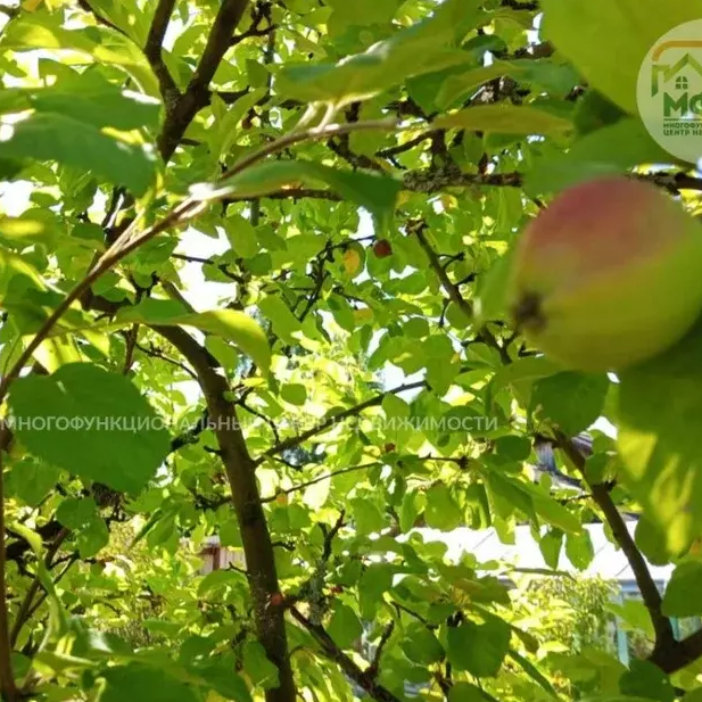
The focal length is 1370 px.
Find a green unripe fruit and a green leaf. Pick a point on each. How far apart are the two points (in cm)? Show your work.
Green unripe fruit: pixel (608, 275), depth ≈ 31.3 cm
Green leaf: pixel (696, 428), depth ≈ 31.6 cm
Gap in the image plane ≈ 4.1 cm
Depth gap = 31.6 - 31.3 = 0.3 cm
Distance = √(gap in the image plane² + depth gap²) = √(4.1² + 0.3²) = 4.1 cm
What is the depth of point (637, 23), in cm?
33.2
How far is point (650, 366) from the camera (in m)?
0.327
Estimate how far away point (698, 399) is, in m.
0.319
